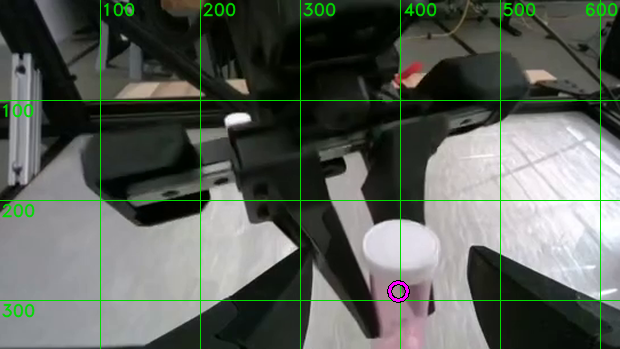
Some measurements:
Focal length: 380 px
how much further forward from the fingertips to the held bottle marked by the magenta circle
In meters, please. 0.010 meters.
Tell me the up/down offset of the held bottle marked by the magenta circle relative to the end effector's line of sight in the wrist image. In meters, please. Down 0.014 meters.
